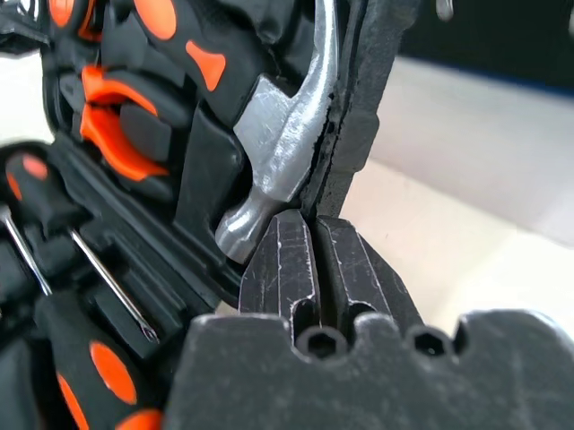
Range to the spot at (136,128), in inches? 5.2 inches
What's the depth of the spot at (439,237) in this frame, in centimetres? 18.5 centimetres
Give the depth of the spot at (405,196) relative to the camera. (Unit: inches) 8.2 inches
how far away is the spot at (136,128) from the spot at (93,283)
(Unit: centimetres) 5.8 centimetres
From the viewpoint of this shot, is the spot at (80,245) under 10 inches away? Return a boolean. true
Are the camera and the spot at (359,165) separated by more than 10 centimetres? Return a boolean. false
